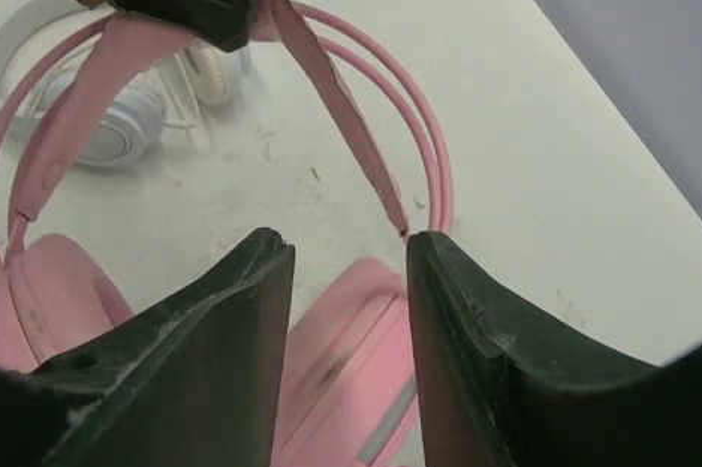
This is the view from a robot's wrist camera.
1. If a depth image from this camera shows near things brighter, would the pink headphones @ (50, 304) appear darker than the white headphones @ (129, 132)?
No
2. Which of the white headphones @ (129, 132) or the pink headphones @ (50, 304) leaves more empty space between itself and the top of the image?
The pink headphones
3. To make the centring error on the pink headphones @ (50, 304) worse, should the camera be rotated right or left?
Right
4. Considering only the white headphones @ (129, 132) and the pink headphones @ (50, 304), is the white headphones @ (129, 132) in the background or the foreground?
The background
